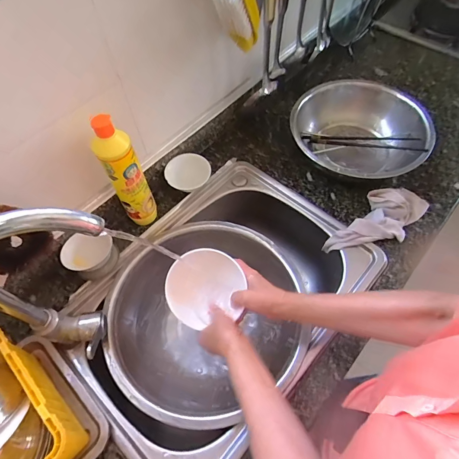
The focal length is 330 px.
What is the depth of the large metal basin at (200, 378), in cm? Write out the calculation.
Edges: (207, 222), (207, 430)
True span ≈ 38.7 cm
Span in pixels = 430 − 222 = 208 px
Distance from the camera = focal length × true span ÷ span in pixels = 330 × 38.7 ÷ 208 = 61.4 cm
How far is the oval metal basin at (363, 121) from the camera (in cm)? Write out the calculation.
Edges: (290, 129), (435, 129)
True span ≈ 30.6 cm
Span in pixels = 435 − 290 = 145 px
Distance from the camera = focal length × true span ÷ span in pixels = 330 × 30.6 ÷ 145 = 69.6 cm
